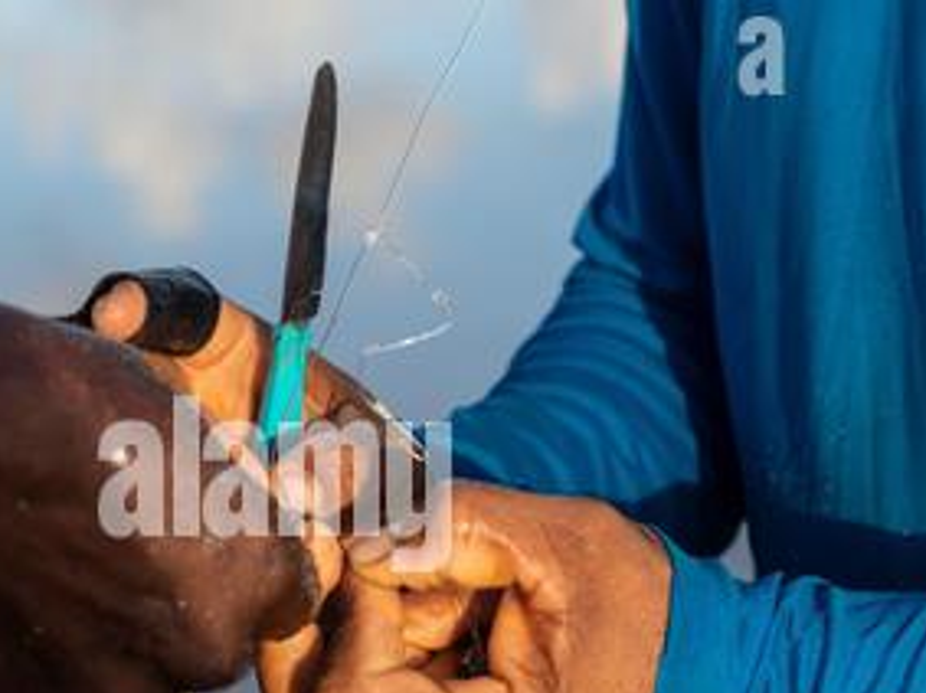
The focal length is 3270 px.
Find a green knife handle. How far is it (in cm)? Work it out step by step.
Position in the image: (286, 380)
Opposite edges: (269, 442), (296, 325)
Size in the image = sqrt((296 - 269)^2 + (442 - 325)^2) = 120 px
Actual size: about 3.5 cm
Depth = focal length * actual size / size in the image = 3270 * 3.5 / 120 = 95.4 cm
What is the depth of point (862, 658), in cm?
88.0
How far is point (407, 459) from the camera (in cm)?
97.2
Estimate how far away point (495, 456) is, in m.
1.015
